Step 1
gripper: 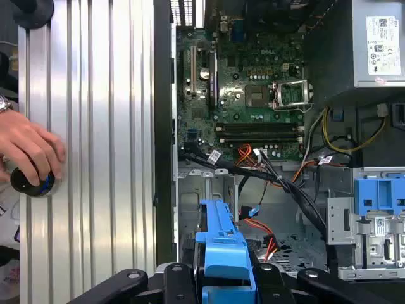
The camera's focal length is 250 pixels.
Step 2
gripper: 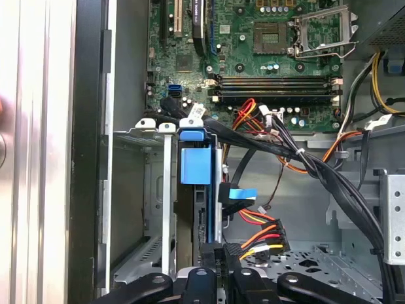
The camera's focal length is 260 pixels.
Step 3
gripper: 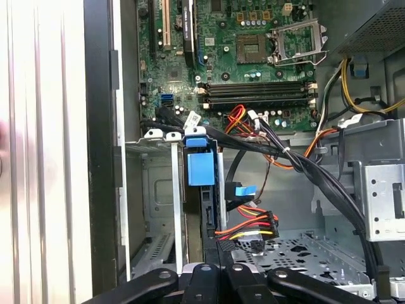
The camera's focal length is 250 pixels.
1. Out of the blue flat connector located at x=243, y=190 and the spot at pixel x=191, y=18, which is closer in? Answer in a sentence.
Pretty sure it's the blue flat connector located at x=243, y=190.
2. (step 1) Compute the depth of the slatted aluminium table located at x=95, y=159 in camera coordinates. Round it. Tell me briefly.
0.48 meters, roughly.
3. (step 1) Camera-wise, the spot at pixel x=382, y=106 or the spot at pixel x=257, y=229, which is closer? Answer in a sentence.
That would be the spot at pixel x=382, y=106.
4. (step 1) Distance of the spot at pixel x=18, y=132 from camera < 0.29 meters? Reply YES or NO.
NO
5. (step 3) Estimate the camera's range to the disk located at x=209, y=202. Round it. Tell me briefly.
Estimated at 0.21 meters.
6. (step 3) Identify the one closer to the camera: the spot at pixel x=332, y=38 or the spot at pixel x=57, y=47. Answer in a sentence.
I'd say the spot at pixel x=332, y=38.
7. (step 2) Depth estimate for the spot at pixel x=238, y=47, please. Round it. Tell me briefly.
Close to 0.33 meters.
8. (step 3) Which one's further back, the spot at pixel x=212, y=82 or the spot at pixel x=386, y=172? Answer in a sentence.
The farther one is the spot at pixel x=212, y=82.
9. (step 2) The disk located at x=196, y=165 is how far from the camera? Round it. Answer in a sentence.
I'd say 0.19 meters.
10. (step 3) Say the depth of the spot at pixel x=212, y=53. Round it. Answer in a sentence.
It's about 0.35 meters away.
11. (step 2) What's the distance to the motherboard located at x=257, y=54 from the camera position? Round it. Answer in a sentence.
I'd estimate 0.33 meters.
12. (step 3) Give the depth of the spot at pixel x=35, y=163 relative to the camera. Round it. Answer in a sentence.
It's roughly 0.37 meters from the lens.
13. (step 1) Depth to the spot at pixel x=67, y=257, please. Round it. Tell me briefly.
About 0.47 meters from the camera.
